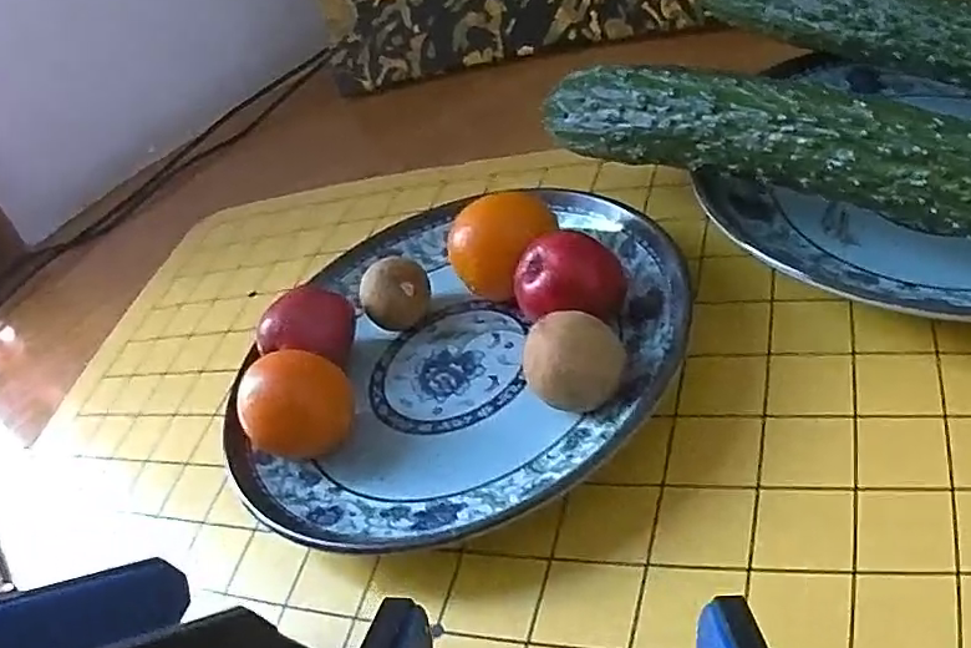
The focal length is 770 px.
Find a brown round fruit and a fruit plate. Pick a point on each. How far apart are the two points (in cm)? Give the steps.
Brown round fruit: pixel (576, 362), depth ≈ 19.1 cm
Fruit plate: pixel (452, 445), depth ≈ 21.1 cm
Difference in the image plane ≈ 4.0 cm
Depth difference = 21.1 - 19.1 = 2.0 cm
Distance = √(difference in the image plane² + depth difference²) = √(4.0² + 2.0²) = 4.5 cm
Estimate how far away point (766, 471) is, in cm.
18.3
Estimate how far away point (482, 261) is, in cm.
22.9
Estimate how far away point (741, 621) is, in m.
0.108
